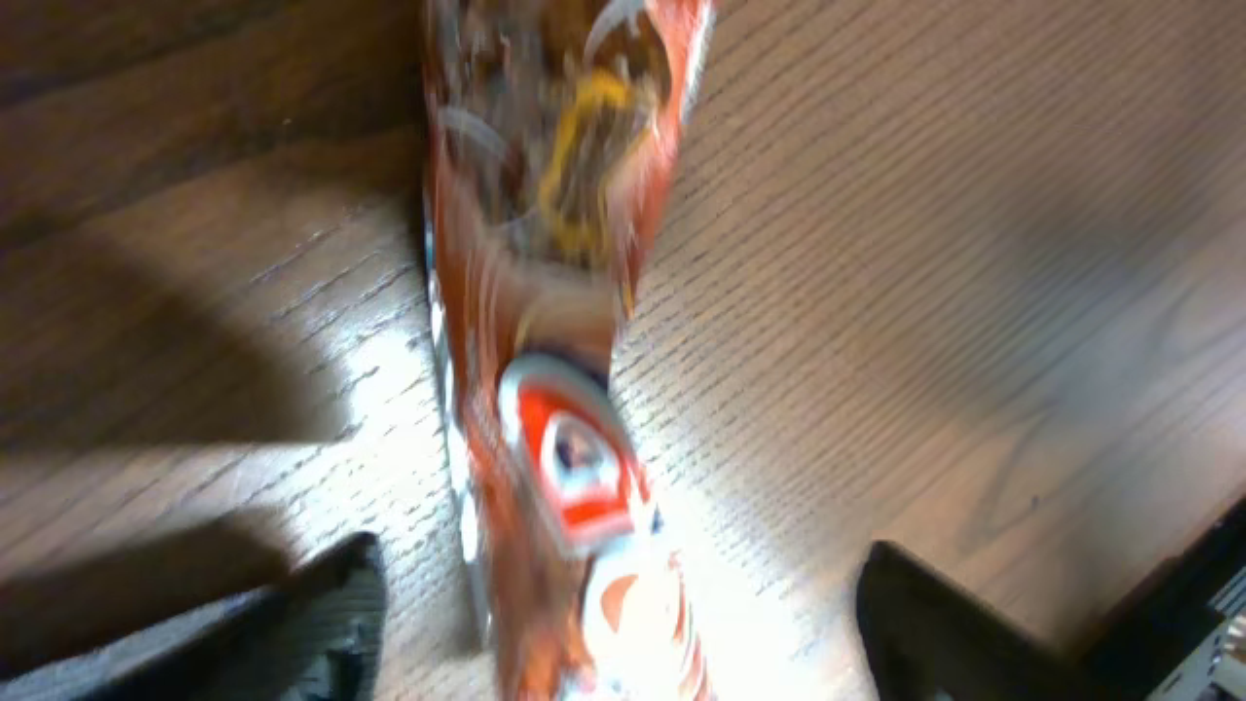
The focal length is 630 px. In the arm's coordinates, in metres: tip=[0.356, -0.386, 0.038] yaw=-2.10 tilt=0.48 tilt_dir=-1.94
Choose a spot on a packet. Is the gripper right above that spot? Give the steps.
Packet: at (565, 390)
Going straight down, the gripper lands at: (533, 452)
Error right in the picture: about -0.006 m, after correcting for the viewing angle (in raw pixels, the point is right of the landing spot)
Error up in the picture: about 0.030 m
Picture right, in the arm's axes = (cos(yaw), sin(yaw)) = (cos(-2.10), sin(-2.10)) = (-0.505, -0.863)
Picture up, in the arm's axes = (-sin(yaw), cos(yaw)) = (0.863, -0.505)
Move = error right * picture right + error up * picture up = -0.006 * (-0.505, -0.863) + 0.030 * (0.863, -0.505) = (0.029, -0.010) m
Goal = tip + move = (0.356, -0.386) + (0.029, -0.010) = (0.385, -0.396) m
Length of the move = sqrt(0.029^2 + (-0.010)^2) = 0.031 m
Lined up (within 0.02 m)? 0.031 >= 0.02, so no
